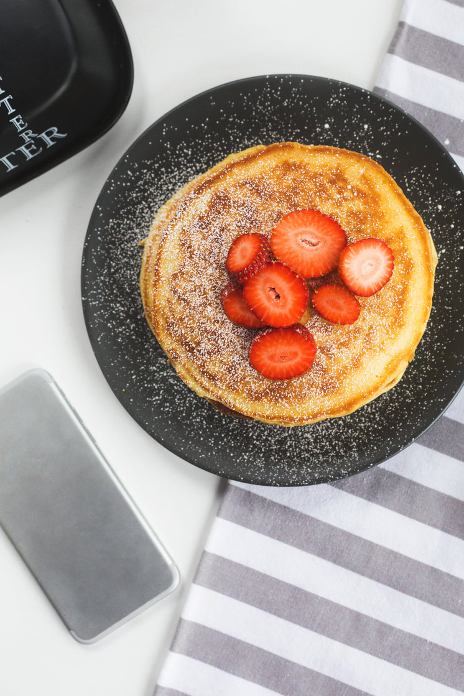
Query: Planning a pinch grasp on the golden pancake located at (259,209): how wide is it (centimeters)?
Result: 16.1
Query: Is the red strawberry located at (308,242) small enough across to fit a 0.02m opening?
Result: No.
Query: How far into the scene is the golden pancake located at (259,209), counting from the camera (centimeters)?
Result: 39.9
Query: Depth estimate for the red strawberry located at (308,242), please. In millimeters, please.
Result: 382
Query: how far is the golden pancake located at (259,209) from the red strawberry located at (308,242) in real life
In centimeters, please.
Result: 3.7
